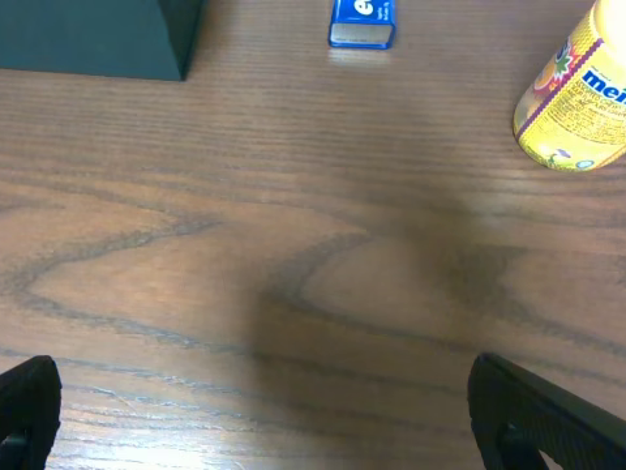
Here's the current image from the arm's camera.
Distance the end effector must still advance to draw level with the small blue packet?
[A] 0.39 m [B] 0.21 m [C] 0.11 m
B
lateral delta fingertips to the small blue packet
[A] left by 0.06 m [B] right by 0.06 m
B
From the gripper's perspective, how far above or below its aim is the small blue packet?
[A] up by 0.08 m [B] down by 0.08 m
A
